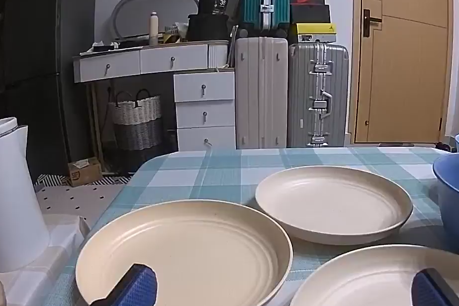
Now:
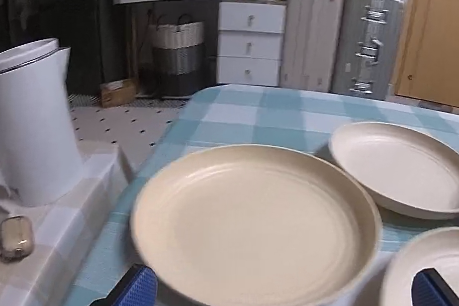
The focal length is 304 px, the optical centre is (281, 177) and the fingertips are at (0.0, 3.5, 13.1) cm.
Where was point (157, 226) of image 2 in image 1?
[98, 275]
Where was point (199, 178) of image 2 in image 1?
[135, 234]
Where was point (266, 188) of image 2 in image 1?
[195, 237]
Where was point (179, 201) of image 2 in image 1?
[118, 255]
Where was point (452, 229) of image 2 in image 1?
[370, 248]
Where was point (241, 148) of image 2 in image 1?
[173, 204]
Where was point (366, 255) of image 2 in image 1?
[278, 282]
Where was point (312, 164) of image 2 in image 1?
[235, 211]
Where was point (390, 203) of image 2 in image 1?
[314, 236]
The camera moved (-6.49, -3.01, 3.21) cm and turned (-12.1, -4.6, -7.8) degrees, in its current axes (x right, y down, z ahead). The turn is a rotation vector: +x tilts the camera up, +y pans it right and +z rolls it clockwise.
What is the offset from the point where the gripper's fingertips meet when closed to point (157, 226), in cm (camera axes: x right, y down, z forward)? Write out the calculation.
Match in image 1: (98, 275)
Lens distortion: too large to triangulate
Estimated depth ≈ 27.2 cm
Right of the camera ≈ -11.8 cm
Down from the camera ≈ 4.7 cm
Offset = (right, down, depth) − fingertips = (-11.8, 4.7, 27.2) − (0.0, 3.5, 13.1) = (-11.8, 1.2, 14.1) cm
Between the fingers? no
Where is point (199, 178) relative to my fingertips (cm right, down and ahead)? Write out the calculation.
Match in image 1: (135, 234)
Lens distortion: too large to triangulate
Estimated depth ≈ 34.2 cm
Right of the camera ≈ -9.5 cm
Down from the camera ≈ 0.2 cm
Offset = (right, down, depth) − fingertips = (-9.5, 0.2, 34.2) − (0.0, 3.5, 13.1) = (-9.5, -3.3, 21.1) cm
Between the fingers? no
